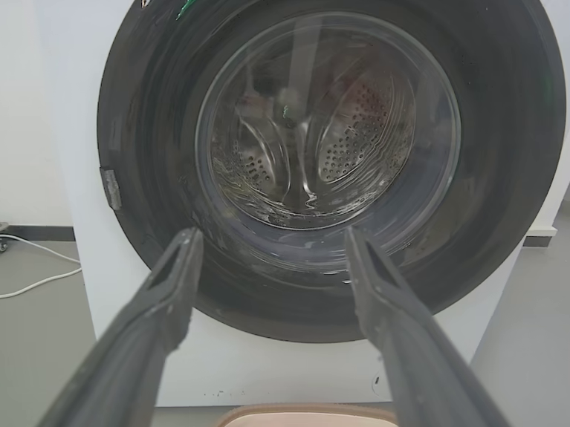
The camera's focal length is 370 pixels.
(1) Find the real distance, not the image one, between the white washing machine at pixel <270, 367> and the point at <569, 274>. [centimeters] No need to be exact.
Solution: 106
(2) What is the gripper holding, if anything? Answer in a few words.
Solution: Nothing, it's open and empty
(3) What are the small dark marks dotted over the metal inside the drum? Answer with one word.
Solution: Holes
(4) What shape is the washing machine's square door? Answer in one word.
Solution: Round
